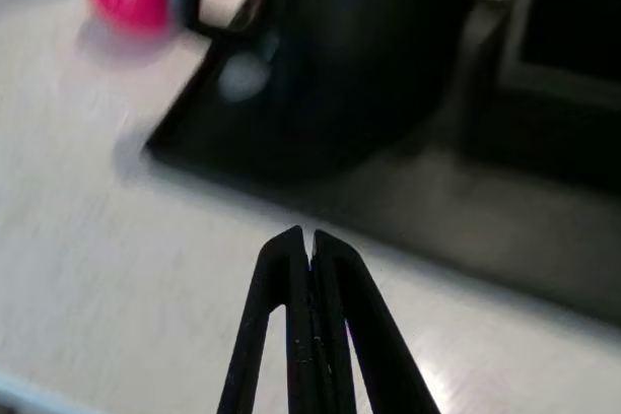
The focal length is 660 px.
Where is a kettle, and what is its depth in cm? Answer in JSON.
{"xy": [347, 23], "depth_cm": 36.6}
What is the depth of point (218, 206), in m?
0.408
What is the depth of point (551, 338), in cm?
36.2
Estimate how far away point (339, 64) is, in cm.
38.8
